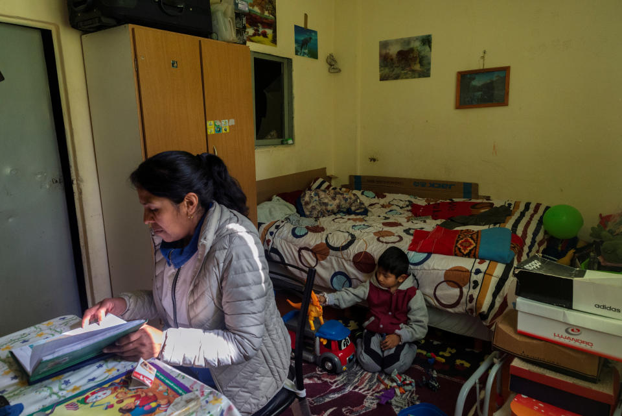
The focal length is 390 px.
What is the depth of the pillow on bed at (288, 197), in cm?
374.2
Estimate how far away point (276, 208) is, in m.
3.396
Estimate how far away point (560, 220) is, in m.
3.092
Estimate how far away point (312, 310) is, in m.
2.031
